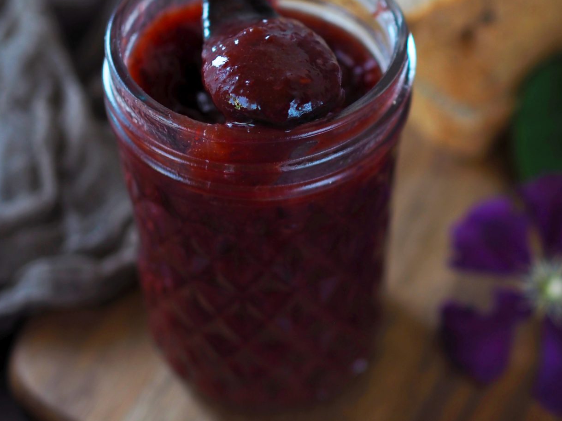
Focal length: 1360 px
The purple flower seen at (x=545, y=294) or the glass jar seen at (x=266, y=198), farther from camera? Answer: the purple flower
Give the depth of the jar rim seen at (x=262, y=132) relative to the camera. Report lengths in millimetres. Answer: 287 millimetres
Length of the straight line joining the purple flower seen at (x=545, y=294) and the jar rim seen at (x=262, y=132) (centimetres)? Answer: 13.3 centimetres
